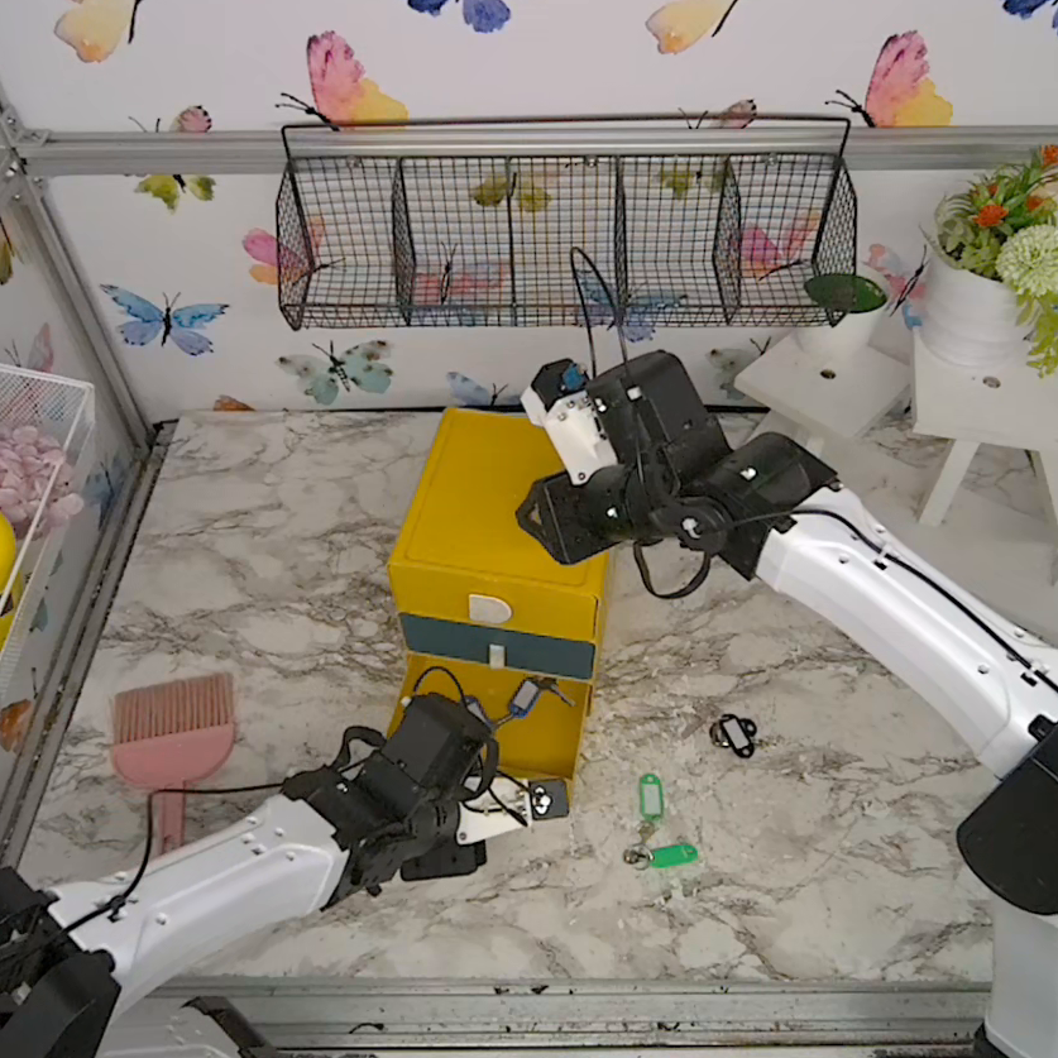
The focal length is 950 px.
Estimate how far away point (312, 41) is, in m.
0.903
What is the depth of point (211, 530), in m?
1.140
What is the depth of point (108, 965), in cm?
44.8
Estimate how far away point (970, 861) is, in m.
0.545
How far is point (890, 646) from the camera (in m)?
0.536
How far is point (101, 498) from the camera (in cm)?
120.0
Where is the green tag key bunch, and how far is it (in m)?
(652, 790), 0.928 m
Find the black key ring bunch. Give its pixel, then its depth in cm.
(735, 732), 96.3 cm
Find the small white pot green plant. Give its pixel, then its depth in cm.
(845, 305), 105.7 cm
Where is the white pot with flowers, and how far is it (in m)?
(1003, 285), 0.863 m
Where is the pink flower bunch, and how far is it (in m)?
(18, 472), 0.701 m
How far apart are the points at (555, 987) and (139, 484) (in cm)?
80.9
